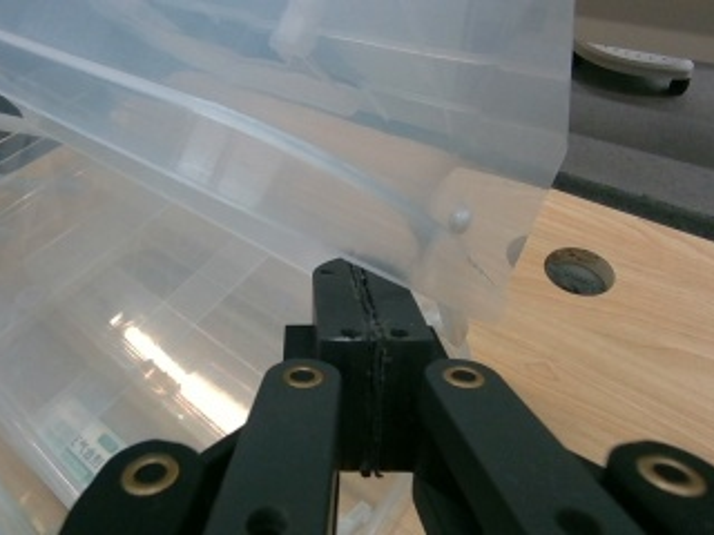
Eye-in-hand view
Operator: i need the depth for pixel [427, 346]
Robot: 8.5 cm
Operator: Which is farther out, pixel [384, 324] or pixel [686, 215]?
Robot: Pixel [686, 215]
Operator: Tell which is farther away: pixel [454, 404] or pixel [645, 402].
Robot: Pixel [645, 402]
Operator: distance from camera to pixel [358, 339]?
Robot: 8.4 cm
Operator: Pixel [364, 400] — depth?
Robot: 8.5 cm
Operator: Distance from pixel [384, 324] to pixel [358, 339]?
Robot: 0.8 cm
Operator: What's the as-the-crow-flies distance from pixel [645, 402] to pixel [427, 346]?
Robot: 29.3 cm
